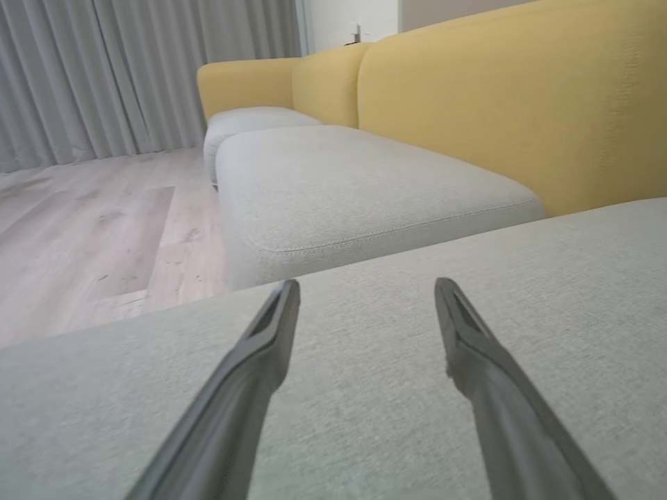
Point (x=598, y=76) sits 515 mm from the camera.
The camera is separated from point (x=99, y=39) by 2813 mm.
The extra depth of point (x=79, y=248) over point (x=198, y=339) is 1124 mm.
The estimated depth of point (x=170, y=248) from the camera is 1319 mm.
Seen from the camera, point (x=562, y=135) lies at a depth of 589 mm.
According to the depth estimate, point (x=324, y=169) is 697 mm from the camera.
